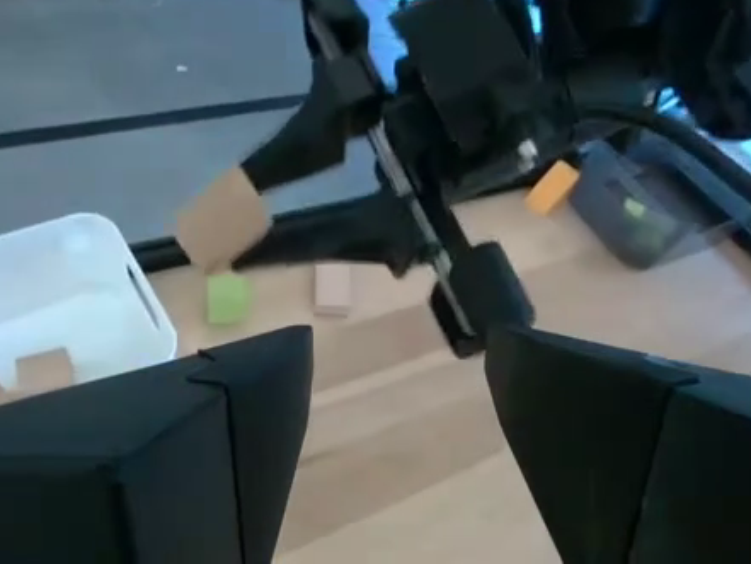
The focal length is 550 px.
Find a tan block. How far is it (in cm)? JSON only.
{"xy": [332, 288], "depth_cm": 47.0}
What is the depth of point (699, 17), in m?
0.215
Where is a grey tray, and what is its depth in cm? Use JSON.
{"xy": [641, 215], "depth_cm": 54.7}
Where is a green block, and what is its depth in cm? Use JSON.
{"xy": [229, 299], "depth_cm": 43.8}
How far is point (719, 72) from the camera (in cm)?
21.6
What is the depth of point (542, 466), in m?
0.088
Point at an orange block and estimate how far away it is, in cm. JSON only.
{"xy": [556, 188], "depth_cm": 60.0}
